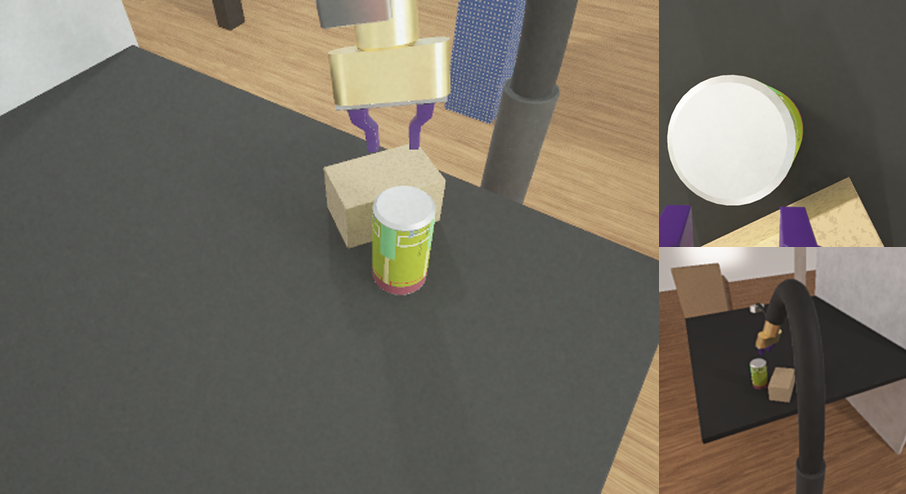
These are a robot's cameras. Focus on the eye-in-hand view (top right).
(1) What is the true 3D distance from the point at (734, 213) to the can at (733, 139)? Roughly is fine.
Solution: 14 cm.
(2) What depth does the camera see the point at (849, 85) at? Roughly is fine.
Solution: 32 cm.
(3) What's the z-distance of the point at (741, 240) from the camera? Roughly is fine.
Solution: 28 cm.
(4) How far back from the lens is the can at (733, 139)? Roughly is fine.
Solution: 20 cm.
(5) Compute the depth of the point at (843, 239) in camera coordinates. Roughly is fine.
Solution: 25 cm.
(6) What's the distance between the point at (675, 36) and the point at (887, 23)? Roughly is fine.
Solution: 17 cm.
(7) Is the point at (675, 36) in excess of 80 cm from the lens? Write 1 for yes and 0 for no.
Solution: 0
